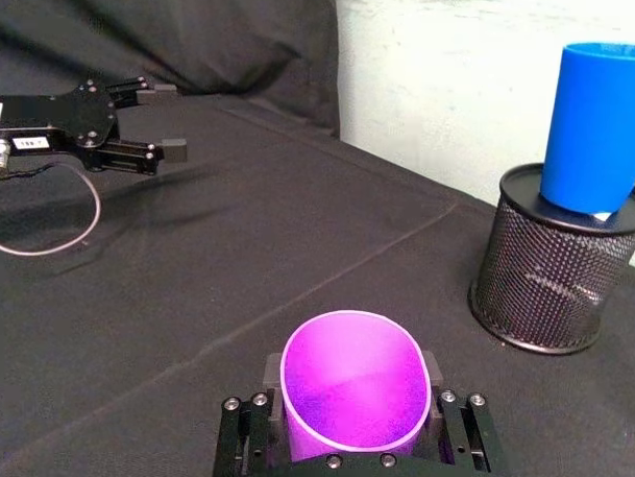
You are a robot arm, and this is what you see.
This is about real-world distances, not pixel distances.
<question>How far is point (152, 258) to point (558, 311)? No need to be exact.</question>
<answer>Looks like 31 centimeters.</answer>
<question>Estimate the camera's range to point (58, 426). No need to be exact.</question>
<answer>Looks like 23 centimeters.</answer>
<question>Give the depth of point (152, 258) relative to the camera. No need to be exact.</question>
<answer>Looks like 36 centimeters.</answer>
